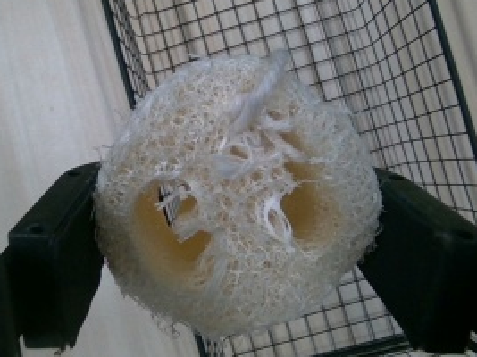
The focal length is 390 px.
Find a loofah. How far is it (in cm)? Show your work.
Pixel: (236, 195)
Opposite edges: (138, 300), (324, 102)
Size in the image = √((324 - 138)² + (300 - 102)²) = 272 px
Actual size ≈ 5.4 cm
Distance from the camera = focal length × actual size / size in the image = 390 × 5.4 / 272 = 7.7 cm
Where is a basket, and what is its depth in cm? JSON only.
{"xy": [331, 2], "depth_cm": 25.3}
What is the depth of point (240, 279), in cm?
7.4
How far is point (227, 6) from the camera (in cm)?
25.8
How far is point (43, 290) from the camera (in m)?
0.069
